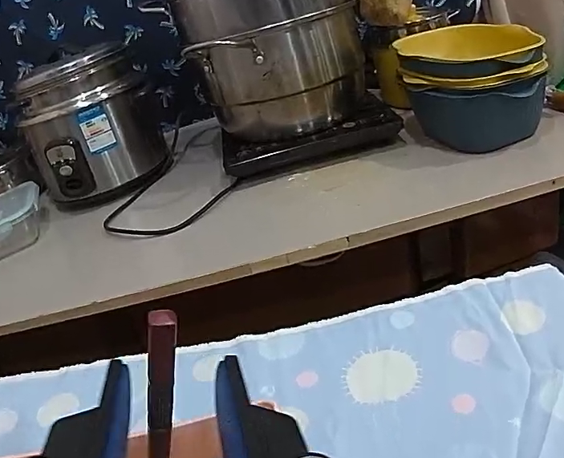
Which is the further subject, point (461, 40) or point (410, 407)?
point (461, 40)

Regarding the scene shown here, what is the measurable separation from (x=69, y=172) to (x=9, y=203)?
5.26 inches

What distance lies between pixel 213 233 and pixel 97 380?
0.825ft

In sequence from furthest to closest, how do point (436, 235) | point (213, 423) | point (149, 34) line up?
point (149, 34) > point (436, 235) > point (213, 423)

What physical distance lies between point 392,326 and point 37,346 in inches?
18.53

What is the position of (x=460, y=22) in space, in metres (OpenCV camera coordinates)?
(0.374, -0.407, 0.895)

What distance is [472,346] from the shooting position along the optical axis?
0.40 meters

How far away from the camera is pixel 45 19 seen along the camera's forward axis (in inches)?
36.04

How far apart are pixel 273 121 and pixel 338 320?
1.187 feet

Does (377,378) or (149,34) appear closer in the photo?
(377,378)

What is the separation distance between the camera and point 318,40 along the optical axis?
0.68 meters

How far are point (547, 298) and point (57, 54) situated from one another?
1.01 meters

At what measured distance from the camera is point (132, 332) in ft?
2.05

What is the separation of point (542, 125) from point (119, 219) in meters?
0.69

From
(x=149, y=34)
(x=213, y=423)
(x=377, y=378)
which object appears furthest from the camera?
(x=149, y=34)

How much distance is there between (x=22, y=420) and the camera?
41.1 cm

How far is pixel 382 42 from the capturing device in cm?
83.7

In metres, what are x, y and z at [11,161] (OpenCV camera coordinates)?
(-0.565, -0.150, 0.935)

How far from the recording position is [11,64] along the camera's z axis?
95.4 centimetres

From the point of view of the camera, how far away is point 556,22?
867 millimetres

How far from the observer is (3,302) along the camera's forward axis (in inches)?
24.03

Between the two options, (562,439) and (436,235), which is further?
(436,235)

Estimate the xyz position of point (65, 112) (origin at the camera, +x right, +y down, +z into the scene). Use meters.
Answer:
(-0.347, -0.196, 0.745)
